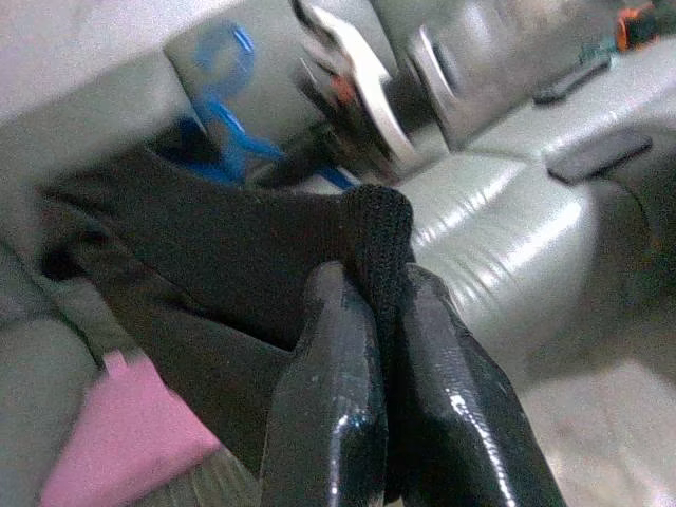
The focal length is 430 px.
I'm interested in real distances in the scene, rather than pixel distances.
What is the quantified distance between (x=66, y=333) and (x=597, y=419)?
1.128 m

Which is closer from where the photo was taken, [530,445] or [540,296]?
[530,445]

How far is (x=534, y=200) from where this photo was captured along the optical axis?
0.792 metres

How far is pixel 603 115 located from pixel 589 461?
2.406 feet

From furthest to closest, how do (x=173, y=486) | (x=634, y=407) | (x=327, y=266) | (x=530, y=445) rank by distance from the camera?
(x=634, y=407) → (x=173, y=486) → (x=327, y=266) → (x=530, y=445)

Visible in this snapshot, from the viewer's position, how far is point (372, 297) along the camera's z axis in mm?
75

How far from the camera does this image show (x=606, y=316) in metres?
0.844

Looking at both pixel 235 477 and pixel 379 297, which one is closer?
pixel 379 297

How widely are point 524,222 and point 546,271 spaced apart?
10.5cm

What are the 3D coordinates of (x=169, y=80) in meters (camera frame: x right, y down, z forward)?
(-0.403, -0.404, 1.001)

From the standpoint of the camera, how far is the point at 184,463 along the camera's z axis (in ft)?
2.017

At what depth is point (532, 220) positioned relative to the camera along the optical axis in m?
0.760

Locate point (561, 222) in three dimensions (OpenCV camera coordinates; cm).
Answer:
(38.0, -5.3, 73.9)

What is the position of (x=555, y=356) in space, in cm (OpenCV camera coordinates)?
(42.3, 20.6, 84.8)

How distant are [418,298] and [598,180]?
83.4 cm

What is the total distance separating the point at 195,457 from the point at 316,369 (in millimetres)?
657

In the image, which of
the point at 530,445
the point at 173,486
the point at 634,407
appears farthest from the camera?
the point at 634,407

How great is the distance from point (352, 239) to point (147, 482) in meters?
0.682

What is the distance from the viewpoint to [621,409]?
0.838 meters

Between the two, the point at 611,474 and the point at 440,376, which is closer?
the point at 440,376

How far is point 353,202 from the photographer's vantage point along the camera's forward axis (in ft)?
0.280

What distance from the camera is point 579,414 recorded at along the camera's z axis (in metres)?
0.859

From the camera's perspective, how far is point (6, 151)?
2.841ft
